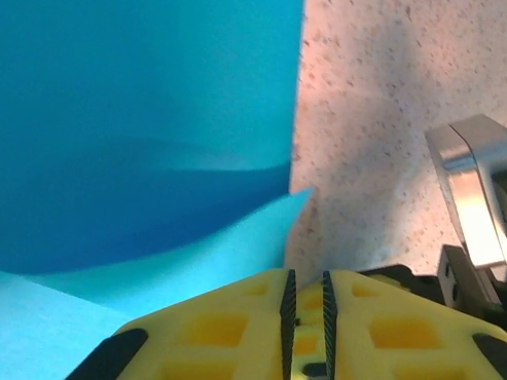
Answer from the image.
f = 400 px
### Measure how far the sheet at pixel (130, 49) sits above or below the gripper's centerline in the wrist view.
4.9 centimeters up

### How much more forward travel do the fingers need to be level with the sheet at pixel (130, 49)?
2.8 centimeters

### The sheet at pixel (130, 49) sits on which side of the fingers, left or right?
Left

